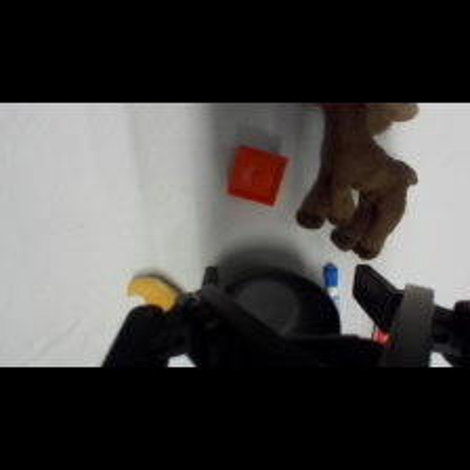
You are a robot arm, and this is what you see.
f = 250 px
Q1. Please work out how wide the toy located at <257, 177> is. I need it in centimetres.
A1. 5.4

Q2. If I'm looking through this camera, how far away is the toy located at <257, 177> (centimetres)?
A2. 28.5

